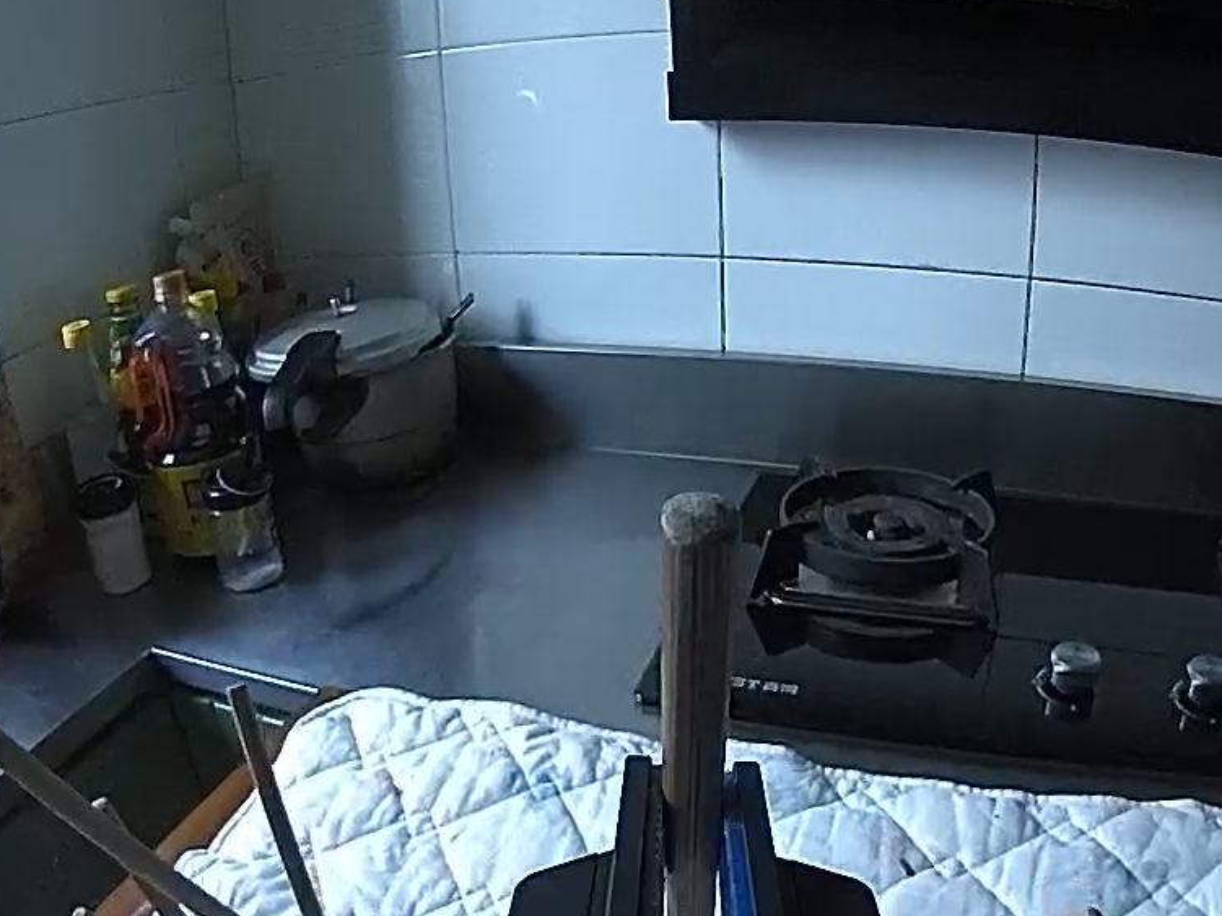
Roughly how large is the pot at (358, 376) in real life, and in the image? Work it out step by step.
Real span ≈ 20.2 cm
Edges: (350, 483), (362, 300)
Span in pixels = sqrt((362 - 350)^2 + (483 - 300)^2) = 183 px
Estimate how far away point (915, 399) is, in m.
1.034
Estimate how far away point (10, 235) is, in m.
0.850
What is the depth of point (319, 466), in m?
1.056
